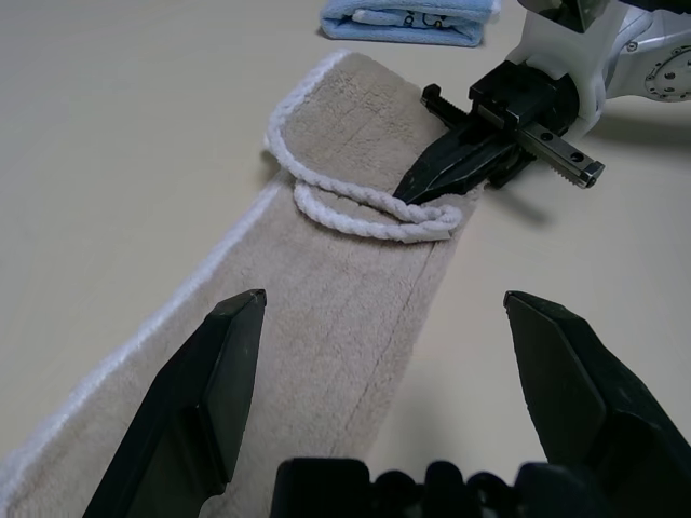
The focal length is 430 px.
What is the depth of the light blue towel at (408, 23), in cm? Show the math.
Real span ~ 17.1 cm
Edge pixels: (321, 23), (485, 23)
Apparent span = 485 - 321 = 164 px
Distance = focal length * real span / apparent span = 430 * 17.1 / 164 = 44.8 cm
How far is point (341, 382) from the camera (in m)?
0.199
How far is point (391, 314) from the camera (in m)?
0.219
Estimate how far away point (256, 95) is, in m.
0.379
